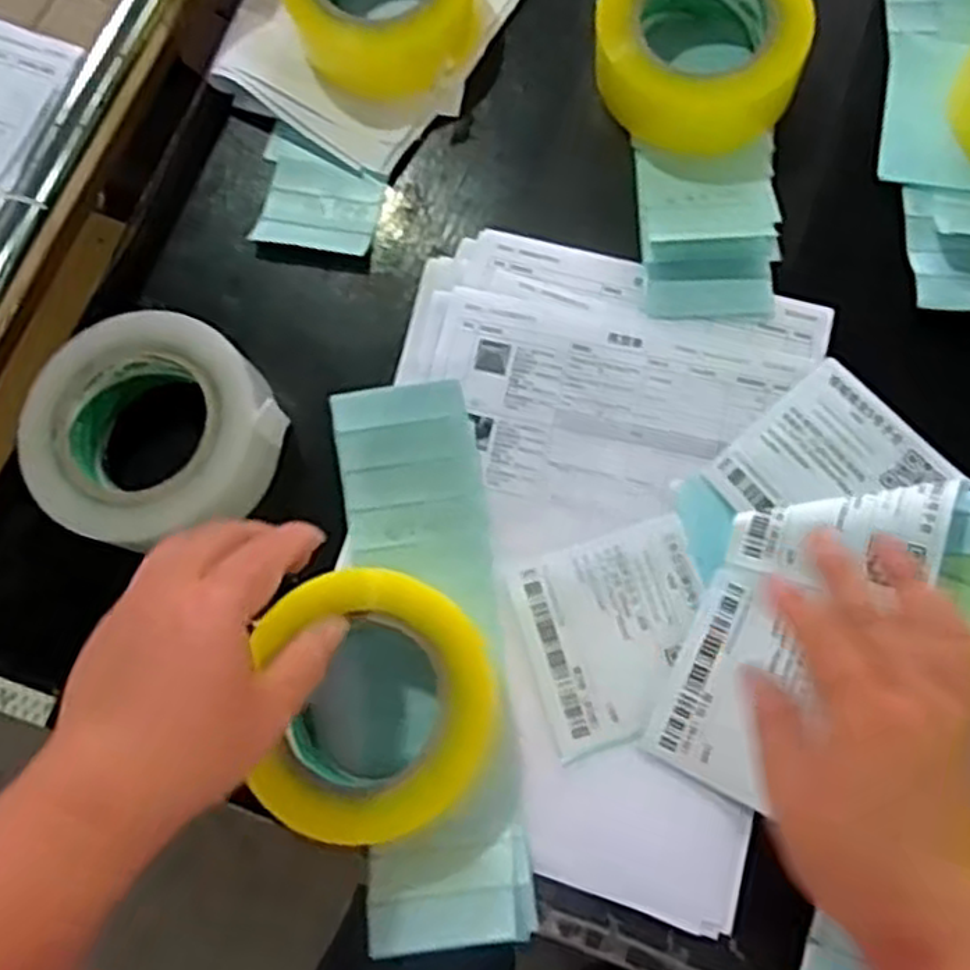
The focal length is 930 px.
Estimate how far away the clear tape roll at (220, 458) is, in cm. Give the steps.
Endpoints: (17, 430), (287, 430)
Physical size: about 14.6 cm
Size in the image = 287 - 17 = 270 px
Distance = focal length * physical size / size in the image = 930 * 14.6 / 270 = 50.3 cm
